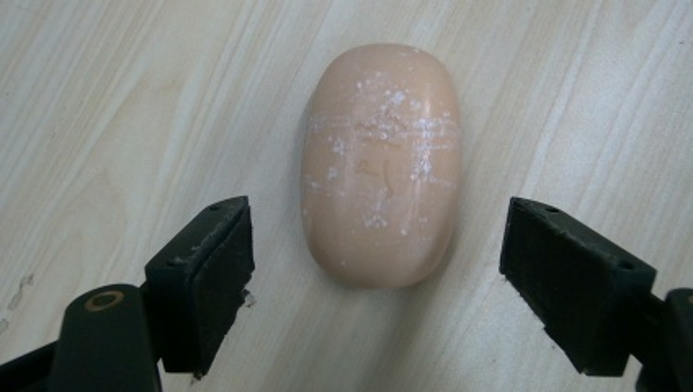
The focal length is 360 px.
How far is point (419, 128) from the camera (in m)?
0.122
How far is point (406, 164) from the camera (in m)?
0.121
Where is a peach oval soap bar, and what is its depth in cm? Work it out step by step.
Location: (381, 167)
Endpoints: (380, 44), (380, 286)
Span in pixels = 286 - 44 = 242 px
Actual span ≈ 8.8 cm
Depth = focal length * actual span / span in pixels = 360 * 8.8 / 242 = 13.1 cm
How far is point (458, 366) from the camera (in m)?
0.139
